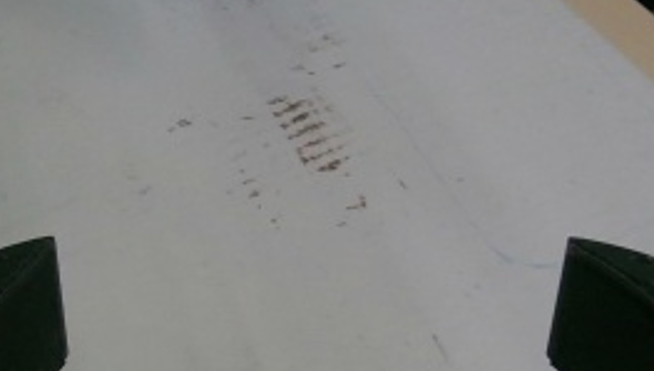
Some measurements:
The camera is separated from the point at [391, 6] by 46 centimeters.
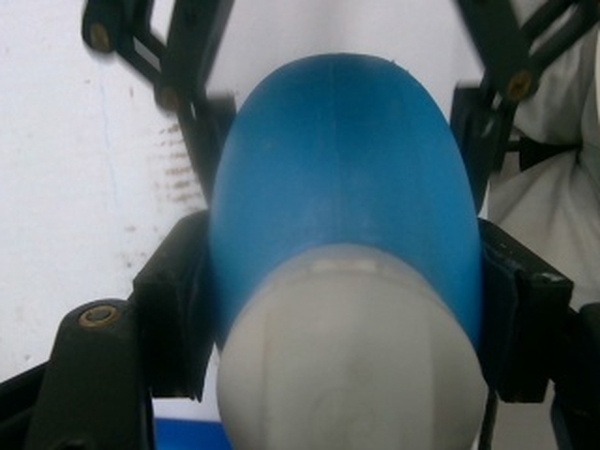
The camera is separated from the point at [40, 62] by 33 centimeters.
